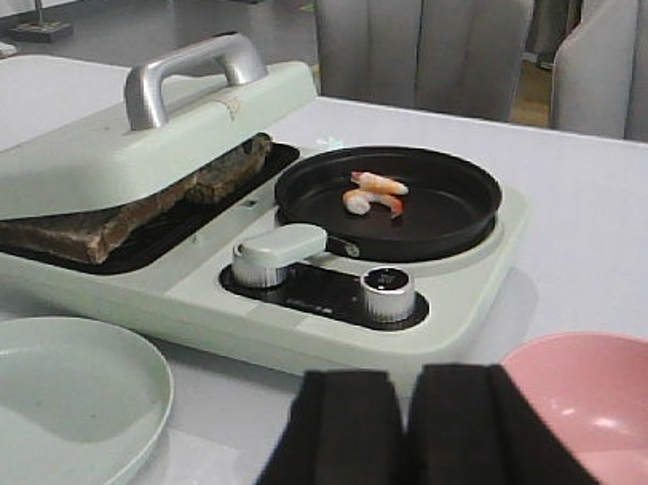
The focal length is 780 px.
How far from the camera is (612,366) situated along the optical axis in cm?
45.0

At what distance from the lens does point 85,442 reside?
44.2cm

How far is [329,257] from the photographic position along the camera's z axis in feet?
1.674

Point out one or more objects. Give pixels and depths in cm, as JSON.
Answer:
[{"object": "pink bowl", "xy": [647, 431], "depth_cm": 43.0}]

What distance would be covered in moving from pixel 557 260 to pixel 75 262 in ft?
1.195

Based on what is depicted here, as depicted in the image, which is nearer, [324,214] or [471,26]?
[324,214]

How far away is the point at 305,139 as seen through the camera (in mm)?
874

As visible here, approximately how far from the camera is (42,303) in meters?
0.537

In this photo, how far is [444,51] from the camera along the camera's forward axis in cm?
178.6

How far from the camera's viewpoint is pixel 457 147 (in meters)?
0.850

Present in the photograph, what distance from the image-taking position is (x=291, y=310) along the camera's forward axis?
1.497 feet

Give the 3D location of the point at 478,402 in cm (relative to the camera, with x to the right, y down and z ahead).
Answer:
(2.0, 2.1, 10.1)

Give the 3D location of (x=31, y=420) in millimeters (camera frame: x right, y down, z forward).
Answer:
(-162, 99, 461)

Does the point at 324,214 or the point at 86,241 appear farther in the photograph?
the point at 324,214

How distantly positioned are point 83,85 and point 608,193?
0.681 metres

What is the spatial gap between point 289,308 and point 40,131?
555mm

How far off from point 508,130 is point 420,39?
96.8 cm

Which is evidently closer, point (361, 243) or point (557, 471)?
point (557, 471)
